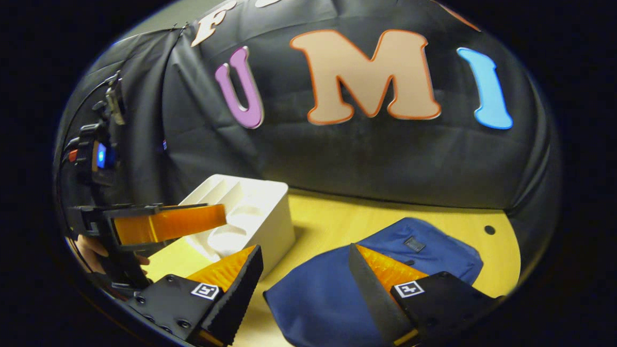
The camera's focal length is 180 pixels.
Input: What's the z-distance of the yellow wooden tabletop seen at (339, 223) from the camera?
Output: Roughly 52.2 centimetres from the viewpoint.
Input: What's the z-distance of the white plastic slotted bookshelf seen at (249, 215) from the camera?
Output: Roughly 36.0 centimetres from the viewpoint.
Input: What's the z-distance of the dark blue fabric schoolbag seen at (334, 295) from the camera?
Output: Roughly 23.5 centimetres from the viewpoint.
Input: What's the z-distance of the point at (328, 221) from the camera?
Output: Roughly 53.8 centimetres from the viewpoint.
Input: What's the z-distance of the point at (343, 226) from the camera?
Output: Roughly 50.6 centimetres from the viewpoint.
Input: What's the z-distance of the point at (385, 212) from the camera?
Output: Roughly 54.1 centimetres from the viewpoint.
